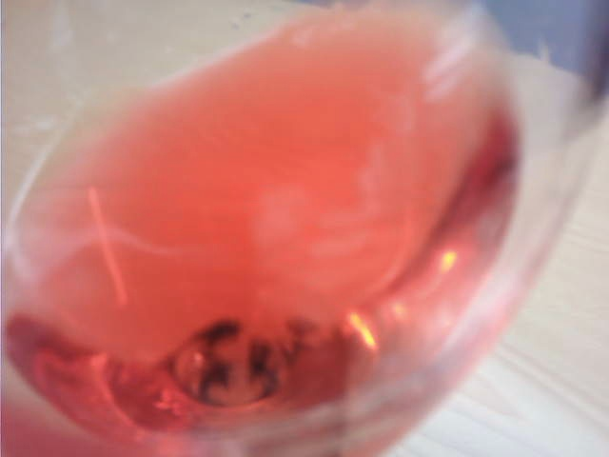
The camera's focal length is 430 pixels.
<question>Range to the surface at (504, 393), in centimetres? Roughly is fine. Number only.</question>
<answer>21</answer>
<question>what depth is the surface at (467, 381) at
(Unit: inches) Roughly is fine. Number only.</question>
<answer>9</answer>
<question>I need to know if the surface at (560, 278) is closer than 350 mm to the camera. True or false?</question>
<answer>true</answer>
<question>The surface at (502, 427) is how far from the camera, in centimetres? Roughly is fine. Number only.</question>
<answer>20</answer>
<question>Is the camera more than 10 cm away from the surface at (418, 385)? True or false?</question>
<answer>true</answer>
